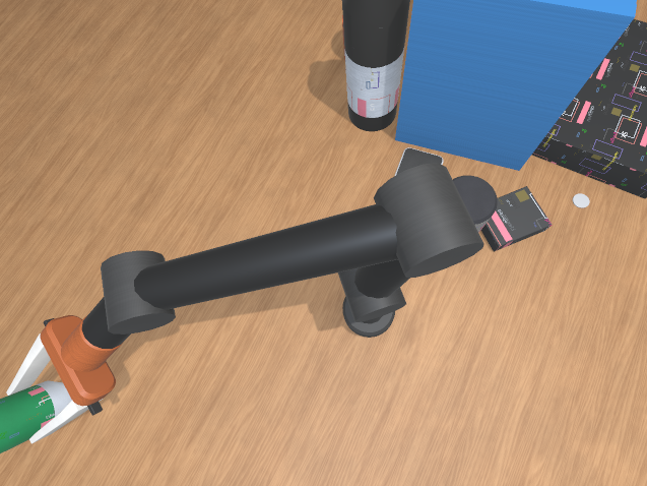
depth from camera for the box at (515, 220)
Answer:
Around 60.4 cm.
depth from camera for the surface at (45, 336)
Answer:
Around 42.7 cm.
depth from camera for the surface at (601, 87)
Answer:
Around 63.1 cm.
